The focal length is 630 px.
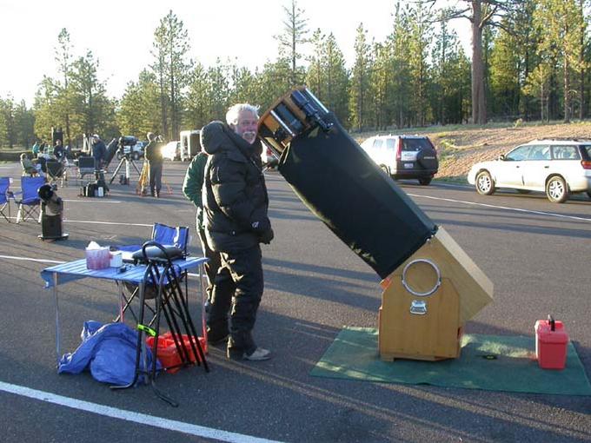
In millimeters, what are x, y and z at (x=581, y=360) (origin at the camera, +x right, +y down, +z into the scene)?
(2270, 1109, 4980)

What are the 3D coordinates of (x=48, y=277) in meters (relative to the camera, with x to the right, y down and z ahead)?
(-1.93, 0.44, 4.89)

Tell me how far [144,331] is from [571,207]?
530 inches

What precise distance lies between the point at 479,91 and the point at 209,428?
35147 mm

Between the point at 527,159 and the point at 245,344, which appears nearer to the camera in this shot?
the point at 245,344

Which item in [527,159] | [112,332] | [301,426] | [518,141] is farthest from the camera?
[518,141]

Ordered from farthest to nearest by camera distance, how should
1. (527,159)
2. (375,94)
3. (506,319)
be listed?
(375,94), (527,159), (506,319)

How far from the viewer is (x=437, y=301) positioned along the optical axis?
4812mm

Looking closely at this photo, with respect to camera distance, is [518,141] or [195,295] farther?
[518,141]

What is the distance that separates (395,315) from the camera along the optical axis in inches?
193

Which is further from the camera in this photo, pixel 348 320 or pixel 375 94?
pixel 375 94

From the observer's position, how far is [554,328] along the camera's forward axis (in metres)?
4.81

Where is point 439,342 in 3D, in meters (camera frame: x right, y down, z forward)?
(1.12, 0.95, 4.88)

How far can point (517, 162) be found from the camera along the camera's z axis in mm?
17891

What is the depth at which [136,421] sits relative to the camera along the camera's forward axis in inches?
157

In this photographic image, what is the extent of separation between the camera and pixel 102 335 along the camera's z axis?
4867 mm

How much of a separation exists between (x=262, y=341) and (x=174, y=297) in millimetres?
1101

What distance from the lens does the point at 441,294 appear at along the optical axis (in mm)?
4797

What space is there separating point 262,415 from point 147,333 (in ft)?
4.65

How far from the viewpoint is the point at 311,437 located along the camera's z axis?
3.77 metres

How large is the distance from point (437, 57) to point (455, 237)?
60.5 m

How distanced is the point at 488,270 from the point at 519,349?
318 centimetres

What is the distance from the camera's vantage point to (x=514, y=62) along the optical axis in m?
60.4
